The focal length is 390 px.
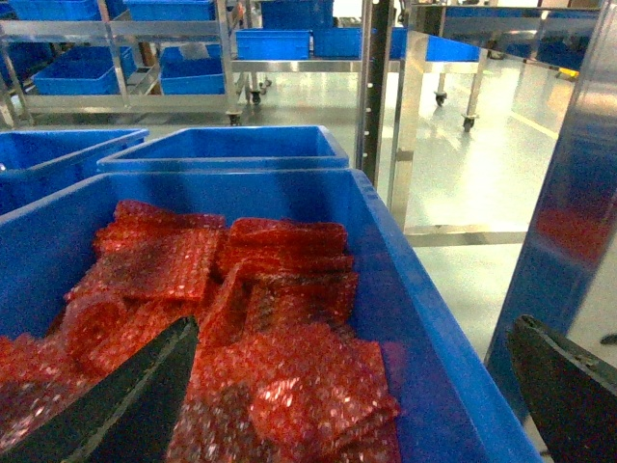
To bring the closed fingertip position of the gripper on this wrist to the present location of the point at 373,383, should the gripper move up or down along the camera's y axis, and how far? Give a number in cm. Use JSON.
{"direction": "down", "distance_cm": 6.7}

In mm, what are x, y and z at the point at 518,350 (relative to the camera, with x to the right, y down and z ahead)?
(51, 28, 97)

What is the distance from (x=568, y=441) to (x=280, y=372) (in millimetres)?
183

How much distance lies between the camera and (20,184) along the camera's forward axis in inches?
20.64

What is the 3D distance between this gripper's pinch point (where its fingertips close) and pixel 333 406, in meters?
0.14

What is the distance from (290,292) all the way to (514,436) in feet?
0.98

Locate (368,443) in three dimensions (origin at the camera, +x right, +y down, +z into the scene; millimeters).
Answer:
(30, 117, 221)

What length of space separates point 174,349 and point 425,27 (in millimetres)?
660

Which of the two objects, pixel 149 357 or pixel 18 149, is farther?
pixel 18 149

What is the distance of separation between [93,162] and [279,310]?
523mm

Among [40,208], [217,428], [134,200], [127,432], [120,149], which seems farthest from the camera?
[120,149]

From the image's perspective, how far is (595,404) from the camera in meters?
0.07

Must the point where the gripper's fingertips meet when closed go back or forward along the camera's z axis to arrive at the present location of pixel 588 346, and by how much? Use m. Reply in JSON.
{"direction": "forward", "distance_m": 0.085}

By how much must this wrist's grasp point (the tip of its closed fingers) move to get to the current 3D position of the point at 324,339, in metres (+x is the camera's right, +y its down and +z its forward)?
(-0.003, 0.049, 0.176)

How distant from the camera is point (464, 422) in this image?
0.14m

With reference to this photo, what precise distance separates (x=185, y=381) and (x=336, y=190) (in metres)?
0.45

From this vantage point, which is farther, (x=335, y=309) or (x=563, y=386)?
(x=335, y=309)

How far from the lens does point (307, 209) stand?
535mm

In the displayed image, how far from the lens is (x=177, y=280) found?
0.38 meters

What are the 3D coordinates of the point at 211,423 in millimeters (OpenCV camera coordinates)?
(-60, 107, 222)

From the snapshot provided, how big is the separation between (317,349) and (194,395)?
84 millimetres

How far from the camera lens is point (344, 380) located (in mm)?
236

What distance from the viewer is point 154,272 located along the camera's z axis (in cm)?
39.2

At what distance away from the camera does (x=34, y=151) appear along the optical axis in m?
0.92

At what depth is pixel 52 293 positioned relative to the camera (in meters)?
0.38

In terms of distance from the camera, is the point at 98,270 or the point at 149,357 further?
the point at 98,270

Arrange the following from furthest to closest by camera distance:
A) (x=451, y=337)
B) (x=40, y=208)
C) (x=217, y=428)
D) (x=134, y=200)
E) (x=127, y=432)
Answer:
(x=134, y=200), (x=40, y=208), (x=217, y=428), (x=451, y=337), (x=127, y=432)
